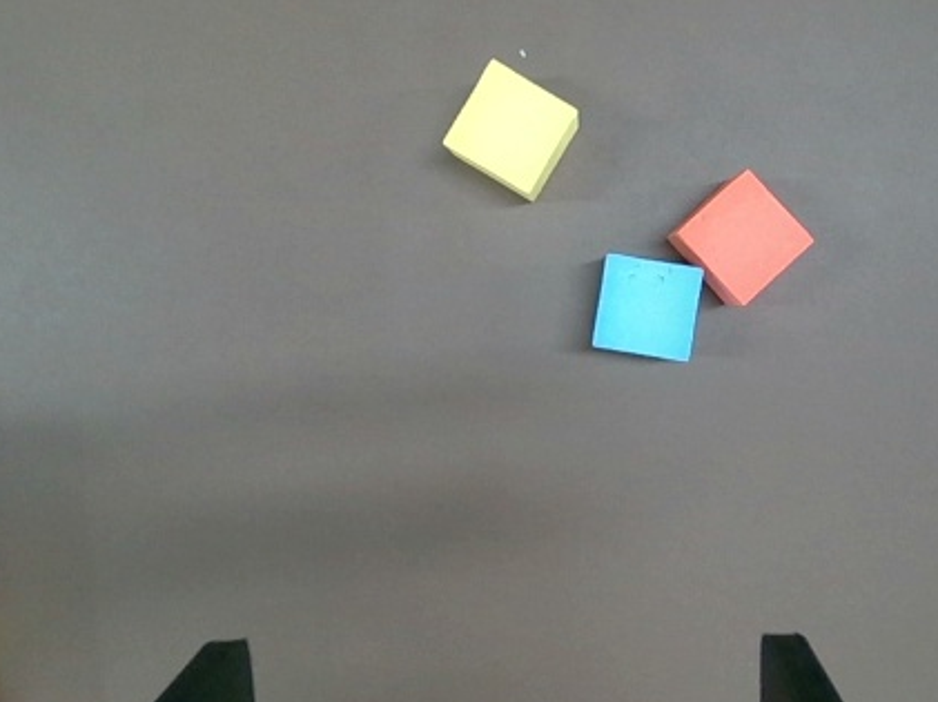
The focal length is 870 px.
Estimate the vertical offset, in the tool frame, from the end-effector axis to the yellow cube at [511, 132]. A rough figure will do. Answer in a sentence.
You'd move 0.14m up.
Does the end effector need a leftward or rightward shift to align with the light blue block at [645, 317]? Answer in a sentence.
It's right for the light blue block at [645, 317].
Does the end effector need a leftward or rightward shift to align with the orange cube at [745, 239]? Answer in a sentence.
It's right for the orange cube at [745, 239].
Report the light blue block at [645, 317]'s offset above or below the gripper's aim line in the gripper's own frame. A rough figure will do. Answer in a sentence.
You need 0.03m up.
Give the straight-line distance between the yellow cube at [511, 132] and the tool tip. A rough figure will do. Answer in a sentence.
I'd put it at 0.41m.
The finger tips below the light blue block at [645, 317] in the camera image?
Yes.
